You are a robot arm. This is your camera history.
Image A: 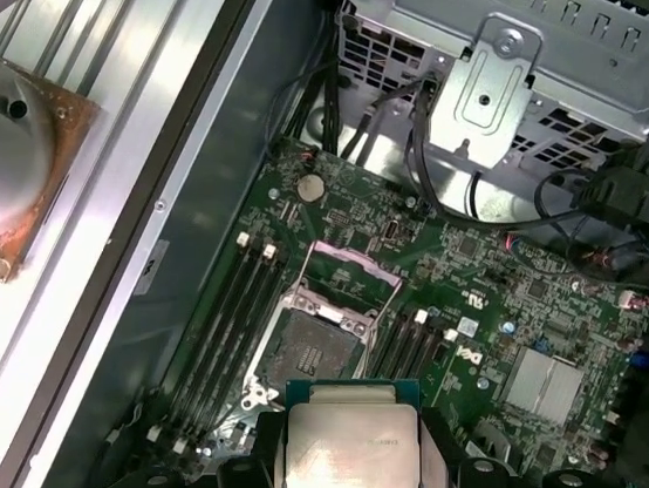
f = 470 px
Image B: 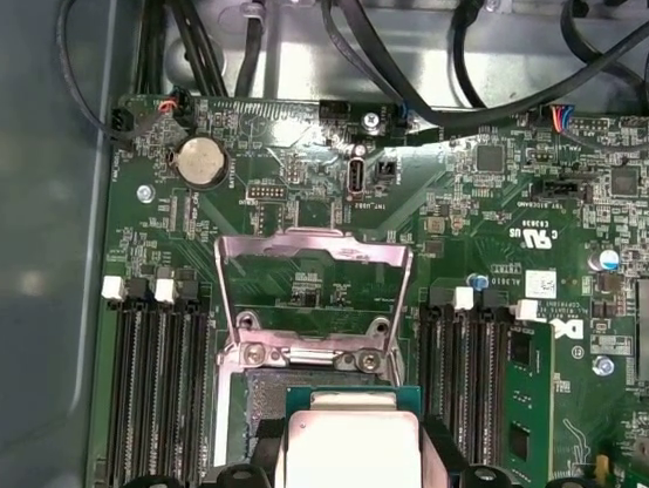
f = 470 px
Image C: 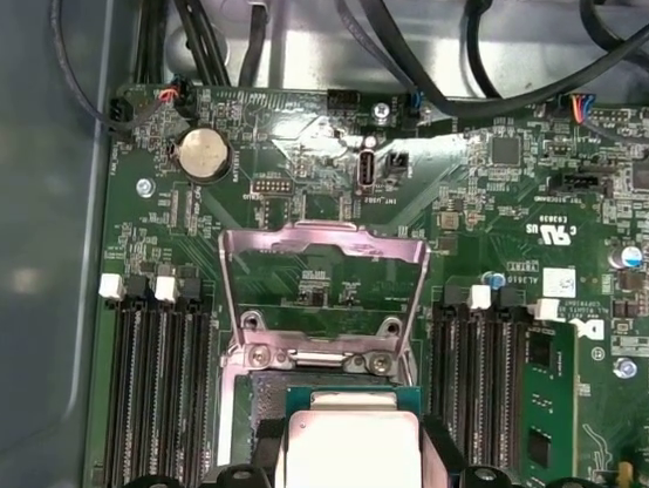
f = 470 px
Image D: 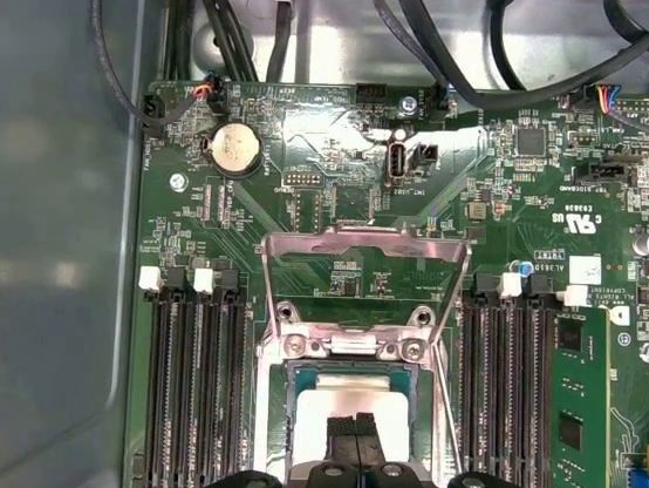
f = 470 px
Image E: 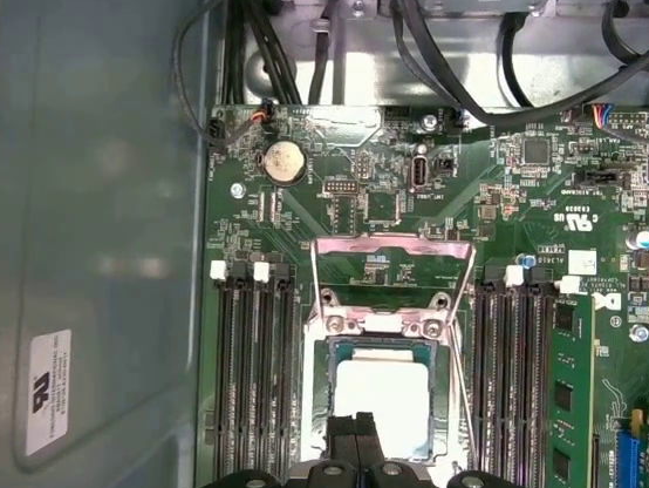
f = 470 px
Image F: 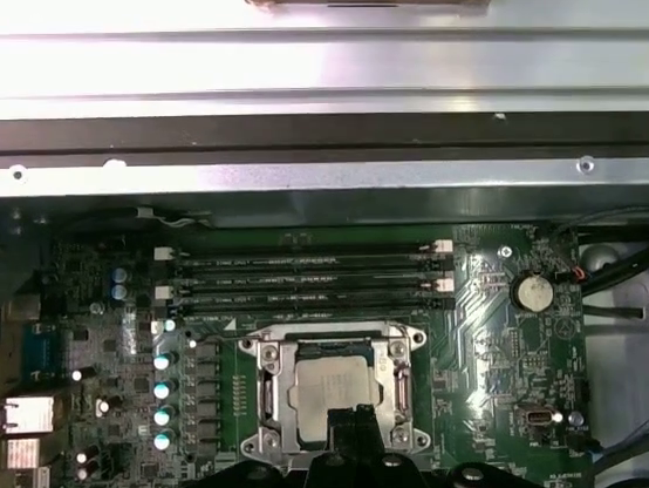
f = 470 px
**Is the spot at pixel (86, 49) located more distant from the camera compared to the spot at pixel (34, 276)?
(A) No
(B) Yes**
(B) Yes

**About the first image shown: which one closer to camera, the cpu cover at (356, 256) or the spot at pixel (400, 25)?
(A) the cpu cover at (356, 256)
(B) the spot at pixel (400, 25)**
(B) the spot at pixel (400, 25)

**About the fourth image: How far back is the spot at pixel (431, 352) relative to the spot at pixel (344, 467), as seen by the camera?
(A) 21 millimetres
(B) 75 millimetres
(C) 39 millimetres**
(B) 75 millimetres

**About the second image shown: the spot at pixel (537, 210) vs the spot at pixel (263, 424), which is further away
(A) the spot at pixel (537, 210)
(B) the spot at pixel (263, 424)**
(A) the spot at pixel (537, 210)

